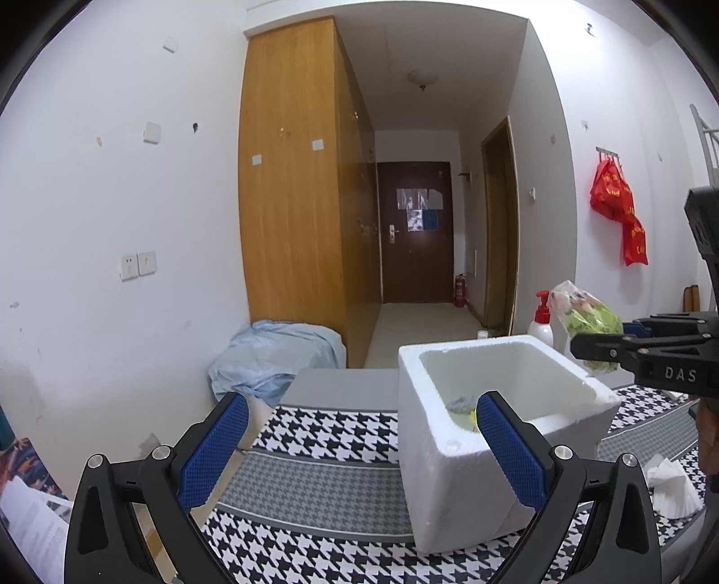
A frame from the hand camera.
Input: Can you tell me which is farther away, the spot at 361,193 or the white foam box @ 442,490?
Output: spot at 361,193
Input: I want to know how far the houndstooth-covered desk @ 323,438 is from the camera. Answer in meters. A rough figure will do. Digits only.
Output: 0.4
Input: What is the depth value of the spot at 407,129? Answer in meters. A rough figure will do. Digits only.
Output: 3.3
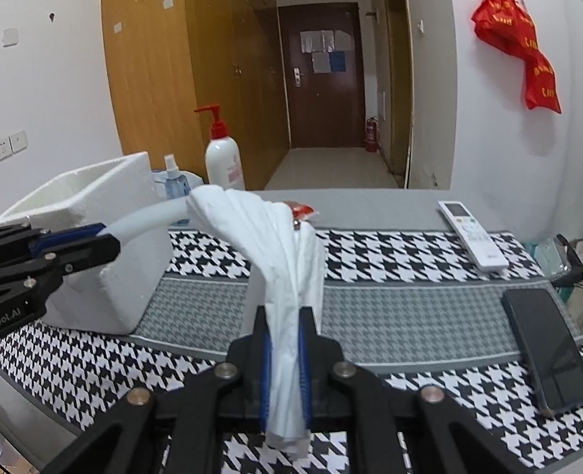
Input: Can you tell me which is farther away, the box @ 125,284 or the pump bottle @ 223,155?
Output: pump bottle
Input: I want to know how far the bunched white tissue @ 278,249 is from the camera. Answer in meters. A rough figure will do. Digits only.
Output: 0.1
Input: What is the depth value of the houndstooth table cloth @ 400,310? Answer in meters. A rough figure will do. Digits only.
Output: 0.3
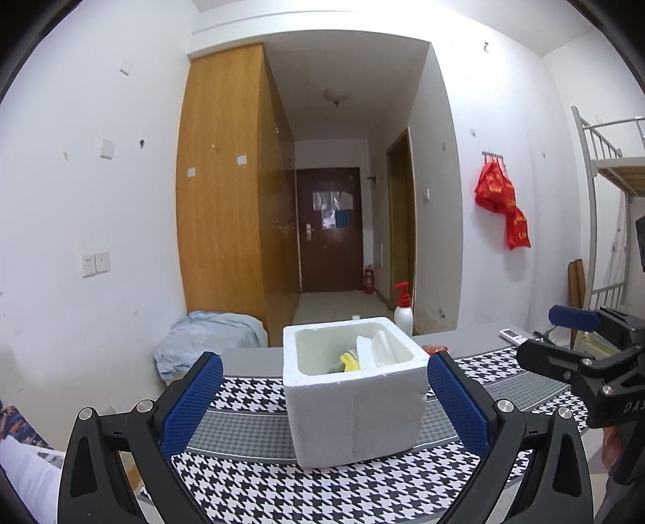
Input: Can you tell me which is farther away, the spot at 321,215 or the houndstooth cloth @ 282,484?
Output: spot at 321,215
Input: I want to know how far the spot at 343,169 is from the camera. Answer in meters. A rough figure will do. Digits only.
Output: 3.8
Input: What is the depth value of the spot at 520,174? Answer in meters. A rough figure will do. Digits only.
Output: 1.3
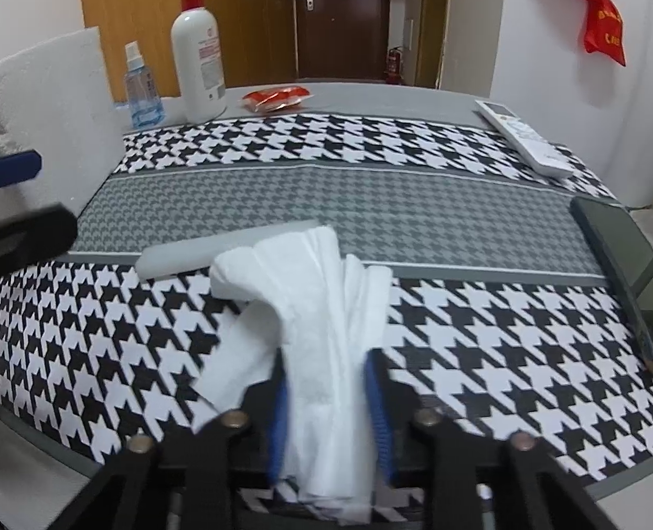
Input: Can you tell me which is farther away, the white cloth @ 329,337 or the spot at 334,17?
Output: spot at 334,17
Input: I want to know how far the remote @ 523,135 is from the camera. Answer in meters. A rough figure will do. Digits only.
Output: 0.3
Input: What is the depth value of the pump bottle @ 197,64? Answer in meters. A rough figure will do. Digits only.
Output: 0.3
